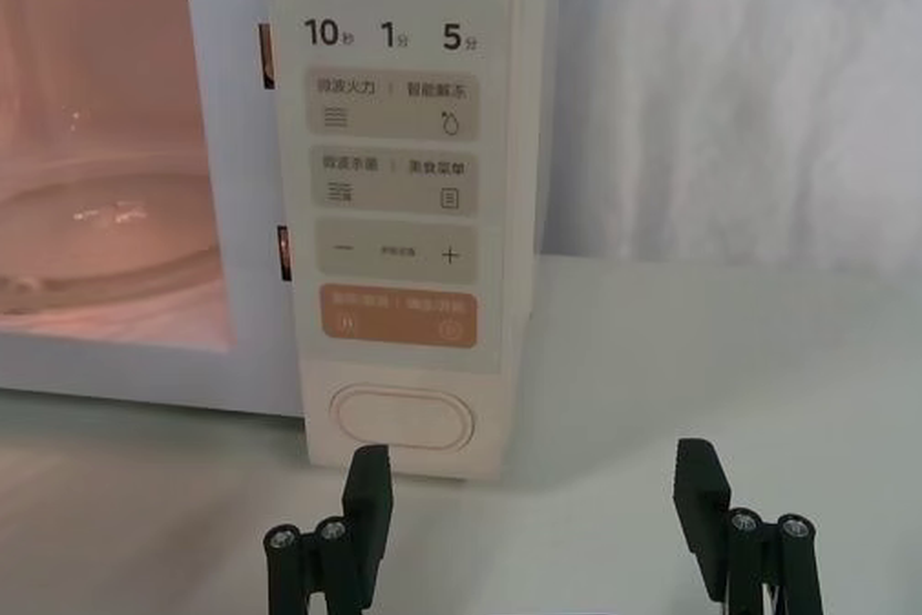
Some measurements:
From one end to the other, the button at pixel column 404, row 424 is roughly 5.8 centimetres.
